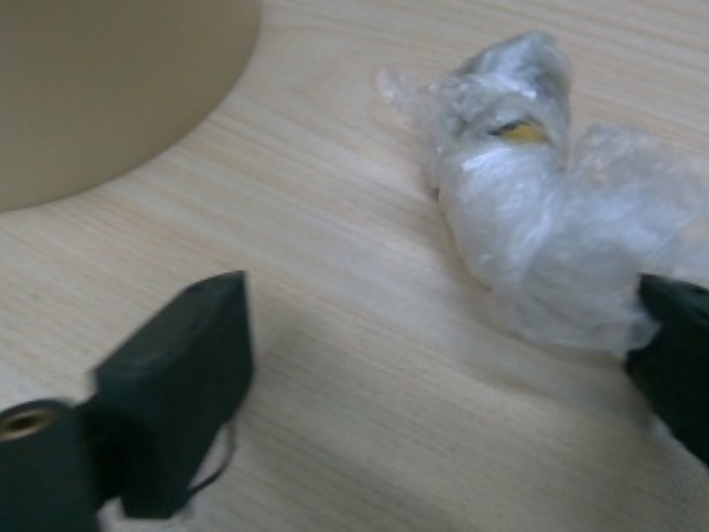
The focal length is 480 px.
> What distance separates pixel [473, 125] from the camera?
3.5 inches
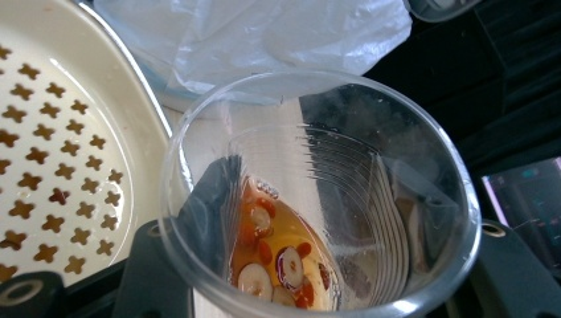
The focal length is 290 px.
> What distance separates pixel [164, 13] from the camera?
8.0 inches
